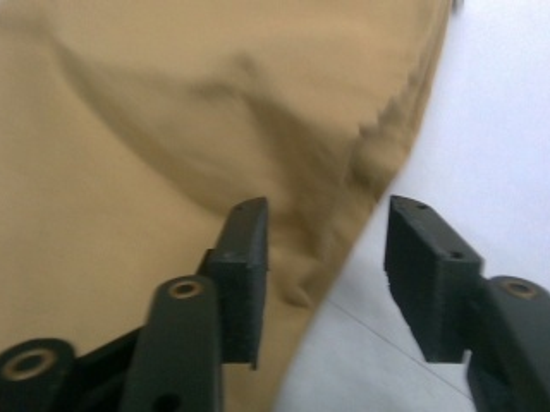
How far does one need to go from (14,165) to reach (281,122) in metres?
0.088

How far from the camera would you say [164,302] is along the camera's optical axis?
0.065m

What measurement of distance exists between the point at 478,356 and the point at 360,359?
56 millimetres

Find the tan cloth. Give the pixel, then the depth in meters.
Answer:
[103,172], 0.128 meters

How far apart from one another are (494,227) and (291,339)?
0.085 meters

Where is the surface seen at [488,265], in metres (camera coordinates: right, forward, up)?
(0.076, 0.129, -0.021)

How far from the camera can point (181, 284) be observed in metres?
0.070

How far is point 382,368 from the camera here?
116 mm

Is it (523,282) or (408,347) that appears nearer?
(523,282)

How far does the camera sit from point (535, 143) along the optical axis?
14.9 cm

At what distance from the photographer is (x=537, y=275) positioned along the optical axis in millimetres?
127

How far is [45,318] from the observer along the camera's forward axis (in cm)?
10.1

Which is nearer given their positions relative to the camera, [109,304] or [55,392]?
[55,392]

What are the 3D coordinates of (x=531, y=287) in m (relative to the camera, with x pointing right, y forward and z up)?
(0.047, 0.065, -0.015)

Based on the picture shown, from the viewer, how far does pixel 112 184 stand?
4.94 inches

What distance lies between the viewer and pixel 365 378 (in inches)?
4.51

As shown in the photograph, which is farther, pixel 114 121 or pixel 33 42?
pixel 33 42

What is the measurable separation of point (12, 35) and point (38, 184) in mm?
83
